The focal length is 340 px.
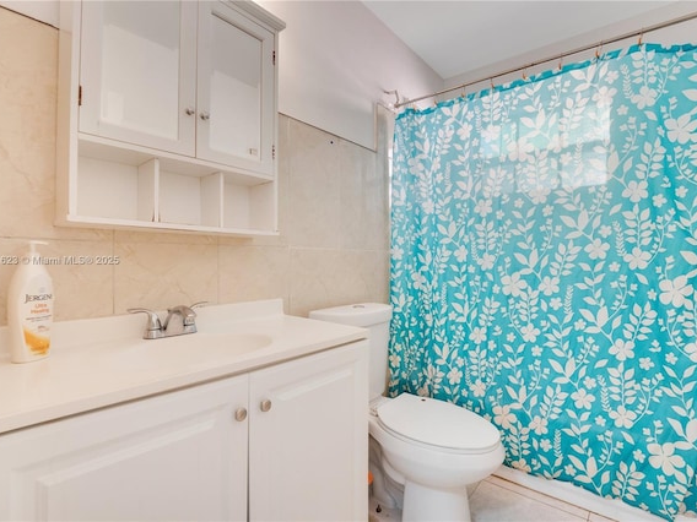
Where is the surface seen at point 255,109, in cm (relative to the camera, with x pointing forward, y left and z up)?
(123, 33, 54)

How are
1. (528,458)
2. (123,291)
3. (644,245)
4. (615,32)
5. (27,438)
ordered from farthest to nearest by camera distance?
(615,32), (528,458), (644,245), (123,291), (27,438)

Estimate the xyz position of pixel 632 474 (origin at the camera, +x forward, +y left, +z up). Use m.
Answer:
(1.36, -1.14, -0.86)

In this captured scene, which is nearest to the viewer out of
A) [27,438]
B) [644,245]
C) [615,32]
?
[27,438]

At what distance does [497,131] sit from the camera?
166cm

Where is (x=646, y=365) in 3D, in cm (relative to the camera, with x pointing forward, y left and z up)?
(132, -117, -41)

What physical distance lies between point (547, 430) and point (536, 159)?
1.23m

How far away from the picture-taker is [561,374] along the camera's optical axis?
1.50m

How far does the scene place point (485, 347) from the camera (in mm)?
1695

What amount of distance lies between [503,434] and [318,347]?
1.20 meters

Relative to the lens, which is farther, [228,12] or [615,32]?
[615,32]

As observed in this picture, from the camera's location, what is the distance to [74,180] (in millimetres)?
872

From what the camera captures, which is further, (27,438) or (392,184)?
(392,184)

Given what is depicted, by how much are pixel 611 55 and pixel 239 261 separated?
67.7 inches

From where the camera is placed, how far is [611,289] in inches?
54.7

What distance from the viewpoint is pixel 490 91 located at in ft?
5.52

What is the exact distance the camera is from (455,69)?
8.03ft

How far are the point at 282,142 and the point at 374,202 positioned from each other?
68 cm

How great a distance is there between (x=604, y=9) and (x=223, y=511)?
278 cm

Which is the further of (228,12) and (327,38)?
(327,38)

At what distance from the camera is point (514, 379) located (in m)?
1.61

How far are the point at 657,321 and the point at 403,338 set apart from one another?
1119 mm

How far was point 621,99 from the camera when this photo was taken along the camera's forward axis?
1375 millimetres
